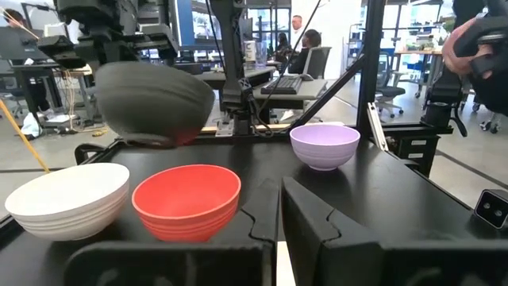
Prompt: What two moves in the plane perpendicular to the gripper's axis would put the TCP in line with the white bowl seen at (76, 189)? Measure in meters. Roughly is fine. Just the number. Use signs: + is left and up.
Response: +0.31, -0.16

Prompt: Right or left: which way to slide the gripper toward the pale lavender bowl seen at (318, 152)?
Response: right

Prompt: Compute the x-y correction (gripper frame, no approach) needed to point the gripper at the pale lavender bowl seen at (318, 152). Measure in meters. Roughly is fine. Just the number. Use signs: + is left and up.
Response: -0.11, -0.13

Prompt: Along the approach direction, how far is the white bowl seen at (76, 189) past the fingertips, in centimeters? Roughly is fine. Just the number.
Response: 28

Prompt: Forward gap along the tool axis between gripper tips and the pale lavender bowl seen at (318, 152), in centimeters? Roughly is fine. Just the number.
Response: 39

